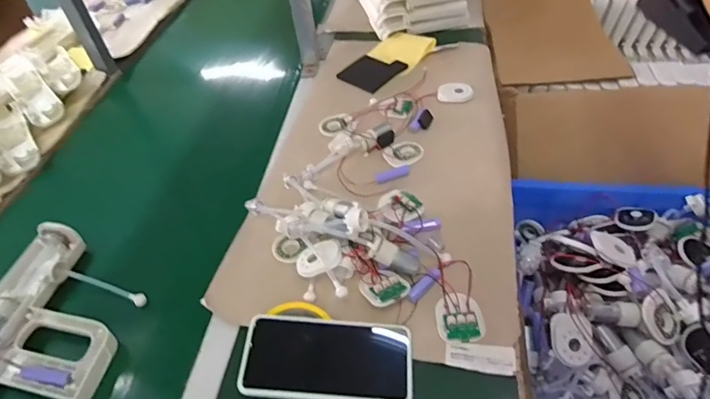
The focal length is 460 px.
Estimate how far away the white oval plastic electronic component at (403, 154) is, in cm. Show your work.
Opposite edges: (383, 158), (423, 149)
Real span ~ 6.3 cm
Span in the image = sqrt((423 - 383)**2 + (158 - 149)**2) = 41 px
Distance from the camera = focal length * real span / span in the image = 460 * 6.3 / 41 = 70.7 cm
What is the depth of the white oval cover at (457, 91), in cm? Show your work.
Opposite edges: (436, 92), (473, 92)
Real span ~ 6.4 cm
Span in the image = 473 - 436 = 37 px
Distance from the camera = focal length * real span / span in the image = 460 * 6.4 / 37 = 79.6 cm
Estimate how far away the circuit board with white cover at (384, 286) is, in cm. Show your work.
Opposite edges: (358, 288), (410, 288)
Real span ~ 6.1 cm
Span in the image = 410 - 358 = 52 px
Distance from the camera = focal length * real span / span in the image = 460 * 6.1 / 52 = 54.0 cm
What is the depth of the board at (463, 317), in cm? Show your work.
Opposite edges: (435, 317), (483, 317)
Real span ~ 5.3 cm
Span in the image = 483 - 435 = 48 px
Distance from the camera = focal length * real span / span in the image = 460 * 5.3 / 48 = 50.8 cm
